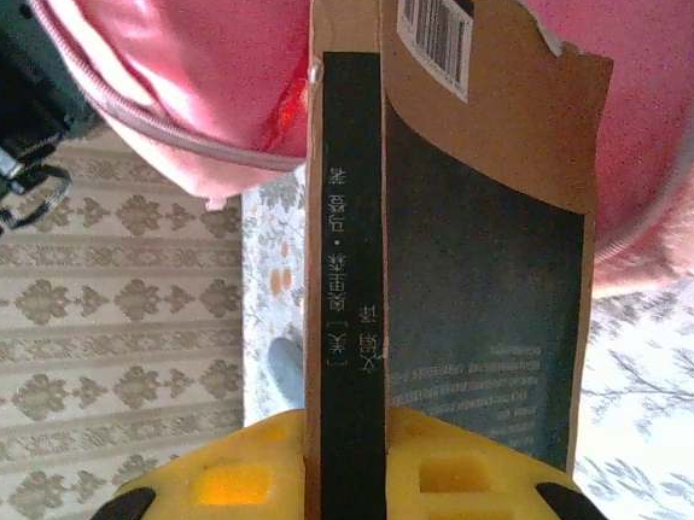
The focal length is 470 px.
Q: Who is nearer to the camera, the surface at <141, 123> or the surface at <379, 282>?
A. the surface at <141, 123> B. the surface at <379, 282>
A: B.
Q: quick q: the surface at <167, 162> farther from cam than the surface at <186, 434>?
A. Yes B. No
A: B.
Q: Does the camera see the surface at <415, 228> at a greater distance than the surface at <690, 469>?
A. Yes B. No
A: B.
